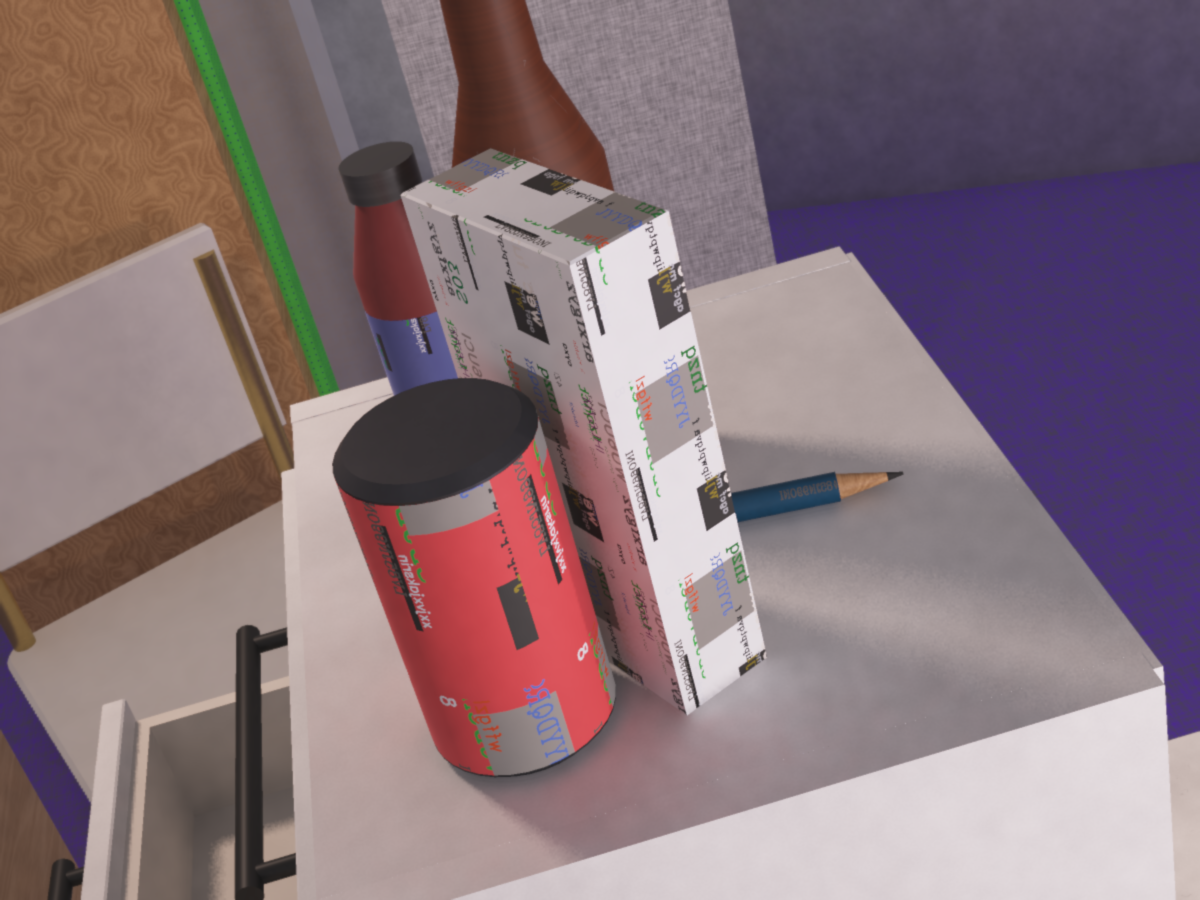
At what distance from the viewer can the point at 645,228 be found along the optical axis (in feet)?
1.59

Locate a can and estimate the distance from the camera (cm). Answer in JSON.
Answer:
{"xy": [478, 574], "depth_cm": 51.0}

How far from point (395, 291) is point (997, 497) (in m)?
0.24

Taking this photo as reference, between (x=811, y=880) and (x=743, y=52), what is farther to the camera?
(x=743, y=52)

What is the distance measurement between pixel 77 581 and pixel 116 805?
1.65 metres

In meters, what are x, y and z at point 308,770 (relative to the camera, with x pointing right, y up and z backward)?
(-0.107, -0.118, -0.616)

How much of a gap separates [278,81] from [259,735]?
2.25m

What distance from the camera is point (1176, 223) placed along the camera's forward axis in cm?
317.7

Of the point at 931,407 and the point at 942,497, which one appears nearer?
the point at 942,497

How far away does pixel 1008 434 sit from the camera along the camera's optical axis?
8.976 ft

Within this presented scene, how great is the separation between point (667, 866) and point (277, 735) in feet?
1.26

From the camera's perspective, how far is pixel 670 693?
1.864 ft

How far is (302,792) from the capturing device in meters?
0.61

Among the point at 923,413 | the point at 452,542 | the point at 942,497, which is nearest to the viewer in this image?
the point at 452,542

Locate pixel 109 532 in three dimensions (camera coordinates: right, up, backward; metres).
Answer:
(-0.680, -0.114, -2.325)

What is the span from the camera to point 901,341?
73.4cm

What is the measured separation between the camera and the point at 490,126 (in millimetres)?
600

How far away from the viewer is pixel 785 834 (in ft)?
1.75
